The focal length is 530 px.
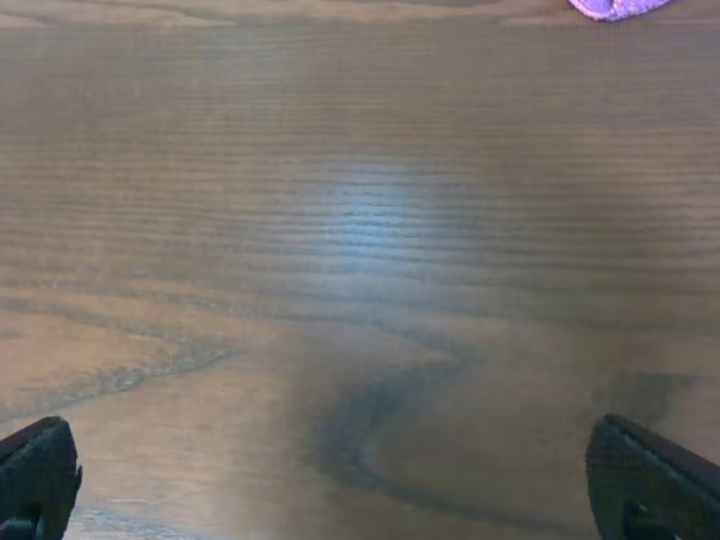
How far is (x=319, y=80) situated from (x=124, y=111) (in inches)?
3.73

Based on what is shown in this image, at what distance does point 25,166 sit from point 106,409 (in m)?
0.126

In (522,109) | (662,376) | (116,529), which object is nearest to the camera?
(116,529)

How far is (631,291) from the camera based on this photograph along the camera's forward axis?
0.656 ft

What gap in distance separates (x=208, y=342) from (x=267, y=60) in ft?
0.480

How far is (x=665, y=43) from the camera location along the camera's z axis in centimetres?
26.0

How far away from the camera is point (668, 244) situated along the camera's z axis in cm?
20.9

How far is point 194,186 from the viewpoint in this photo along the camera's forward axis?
0.224m

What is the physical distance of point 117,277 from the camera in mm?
204

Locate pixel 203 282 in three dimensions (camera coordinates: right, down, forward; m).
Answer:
(-0.061, 0.005, 0.203)

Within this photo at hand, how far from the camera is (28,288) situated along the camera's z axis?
0.201 metres

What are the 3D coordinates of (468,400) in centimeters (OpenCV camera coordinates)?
(3.6, 4.4, 18.1)

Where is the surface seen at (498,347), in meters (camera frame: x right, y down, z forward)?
(0.048, 0.027, 0.190)

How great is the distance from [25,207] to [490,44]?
0.229m

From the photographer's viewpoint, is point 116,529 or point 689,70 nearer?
point 116,529

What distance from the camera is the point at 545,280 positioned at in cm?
20.3

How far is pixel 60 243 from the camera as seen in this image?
8.31 inches

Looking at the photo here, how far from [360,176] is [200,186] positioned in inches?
2.71

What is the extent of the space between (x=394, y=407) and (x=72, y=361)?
11.9 cm

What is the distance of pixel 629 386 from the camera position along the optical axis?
184 mm

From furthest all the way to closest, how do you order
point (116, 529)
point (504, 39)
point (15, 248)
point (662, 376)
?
point (504, 39), point (15, 248), point (662, 376), point (116, 529)

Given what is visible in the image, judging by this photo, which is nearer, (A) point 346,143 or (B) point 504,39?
(A) point 346,143

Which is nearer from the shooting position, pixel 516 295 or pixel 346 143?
pixel 516 295
